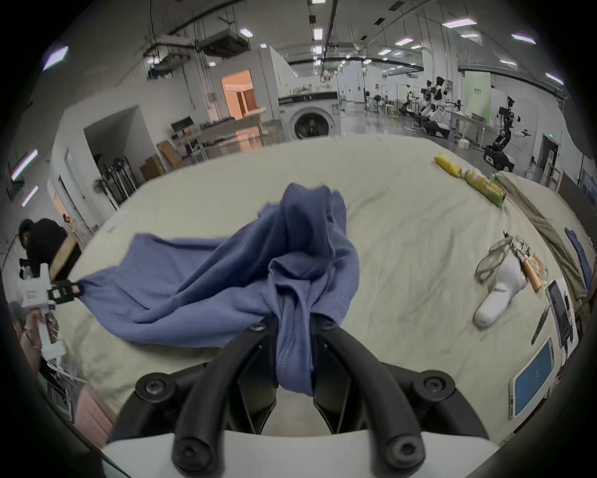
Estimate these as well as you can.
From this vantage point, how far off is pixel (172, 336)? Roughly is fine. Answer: 0.11 m
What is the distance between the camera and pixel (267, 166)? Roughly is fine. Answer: 0.60 m
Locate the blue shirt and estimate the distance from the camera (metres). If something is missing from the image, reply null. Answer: (207, 290), 0.16 m
